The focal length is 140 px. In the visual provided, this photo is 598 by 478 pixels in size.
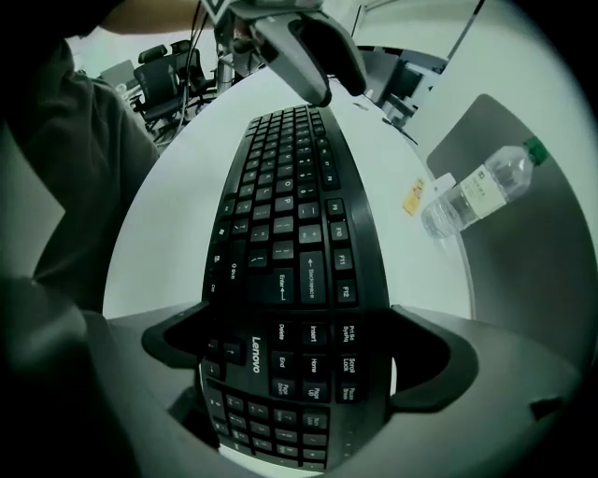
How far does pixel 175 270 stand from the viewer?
0.114 m

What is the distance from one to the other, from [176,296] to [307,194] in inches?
6.20

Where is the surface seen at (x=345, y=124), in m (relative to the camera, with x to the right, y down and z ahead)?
(0.112, -0.277, 0.282)

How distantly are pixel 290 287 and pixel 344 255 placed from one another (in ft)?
0.147

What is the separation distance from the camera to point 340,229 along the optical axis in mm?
103

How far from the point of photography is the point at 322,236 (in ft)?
0.343

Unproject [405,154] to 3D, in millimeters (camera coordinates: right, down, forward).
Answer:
(278, -220, 289)

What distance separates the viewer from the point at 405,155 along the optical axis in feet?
0.943

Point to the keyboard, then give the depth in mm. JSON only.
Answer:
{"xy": [290, 244], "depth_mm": 106}

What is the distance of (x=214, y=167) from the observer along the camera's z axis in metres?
0.169

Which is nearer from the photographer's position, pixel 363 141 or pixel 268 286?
pixel 268 286

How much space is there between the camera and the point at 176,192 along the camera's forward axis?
145 mm

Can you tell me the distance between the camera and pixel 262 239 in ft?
0.360

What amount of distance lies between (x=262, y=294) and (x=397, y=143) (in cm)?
48.4

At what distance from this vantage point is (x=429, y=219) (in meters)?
0.185

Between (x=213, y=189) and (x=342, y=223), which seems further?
(x=213, y=189)

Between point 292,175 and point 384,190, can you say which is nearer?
point 292,175

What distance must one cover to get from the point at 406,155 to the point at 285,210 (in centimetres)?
39.7
